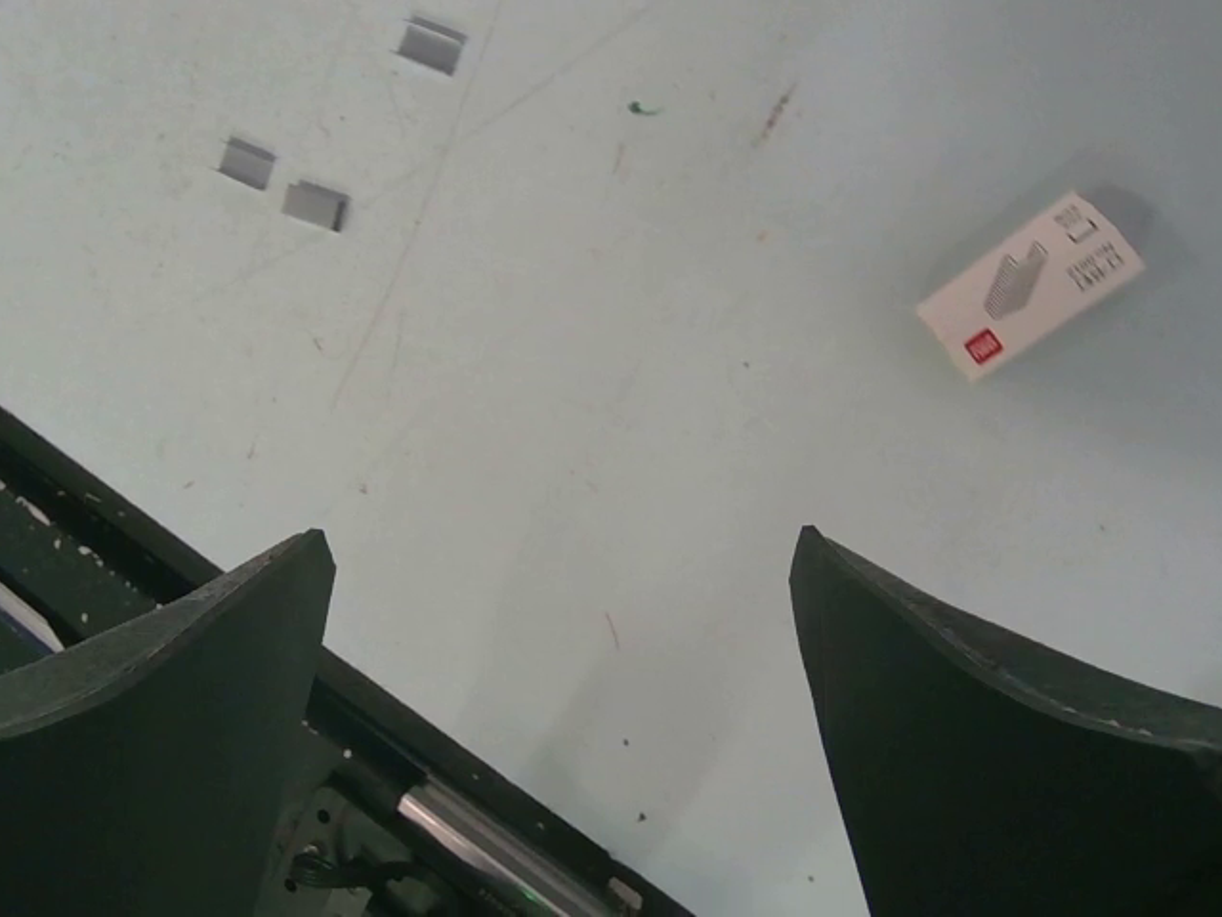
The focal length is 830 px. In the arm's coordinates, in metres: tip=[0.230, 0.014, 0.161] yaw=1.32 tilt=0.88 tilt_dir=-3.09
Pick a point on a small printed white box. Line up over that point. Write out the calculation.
Small printed white box: at (1068, 258)
Where the gripper would land: (703, 478)
Offset right in the image ≈ 0.108 m
Offset up in the image ≈ 0.069 m
Image right, in the arm's axes = (cos(yaw), sin(yaw)) = (cos(1.32), sin(1.32)) = (0.248, 0.969)
Image up, in the arm's axes = (-sin(yaw), cos(yaw)) = (-0.969, 0.248)
Move = offset right · image right + offset up · image up = 0.108 · (0.248, 0.969) + 0.069 · (-0.969, 0.248) = (-0.040, 0.122) m
Goal = tip + move = (0.230, 0.014) + (-0.040, 0.122) = (0.190, 0.136) m
Length of the move = √((-0.040)² + 0.122²) = 0.128 m
Lined up before the move (within 0.02 m)? 0.128 ≥ 0.02, so no
